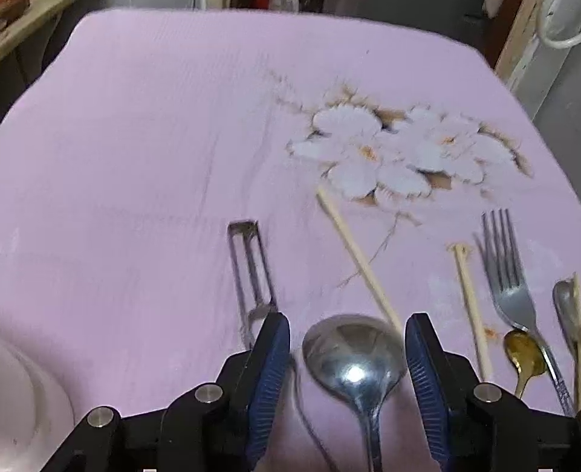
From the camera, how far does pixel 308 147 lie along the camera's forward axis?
0.787 feet

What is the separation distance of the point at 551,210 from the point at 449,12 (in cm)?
104.7

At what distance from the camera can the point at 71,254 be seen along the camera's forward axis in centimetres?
17.3

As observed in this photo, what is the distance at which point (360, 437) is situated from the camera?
0.128m

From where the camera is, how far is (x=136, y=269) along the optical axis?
0.171 m

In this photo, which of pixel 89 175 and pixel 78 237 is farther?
pixel 89 175

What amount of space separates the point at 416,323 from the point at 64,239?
18.0cm

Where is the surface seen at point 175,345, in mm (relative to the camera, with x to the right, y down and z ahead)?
(-50, 46, 150)

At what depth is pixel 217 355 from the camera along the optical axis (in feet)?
0.487

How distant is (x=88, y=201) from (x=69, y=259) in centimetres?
4.0

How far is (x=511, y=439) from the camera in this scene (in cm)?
5.8

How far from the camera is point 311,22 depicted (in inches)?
14.28

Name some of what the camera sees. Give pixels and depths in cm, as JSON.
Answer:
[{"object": "steel spoon", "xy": [357, 364], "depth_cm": 14.3}]

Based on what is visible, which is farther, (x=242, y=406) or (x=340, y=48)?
(x=340, y=48)

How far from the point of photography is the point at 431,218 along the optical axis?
0.679 ft

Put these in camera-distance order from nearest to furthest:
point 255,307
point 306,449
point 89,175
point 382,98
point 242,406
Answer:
1. point 242,406
2. point 306,449
3. point 255,307
4. point 89,175
5. point 382,98

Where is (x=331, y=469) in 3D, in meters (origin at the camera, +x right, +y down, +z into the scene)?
(0.012, 0.088, 0.120)

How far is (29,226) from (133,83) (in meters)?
0.150
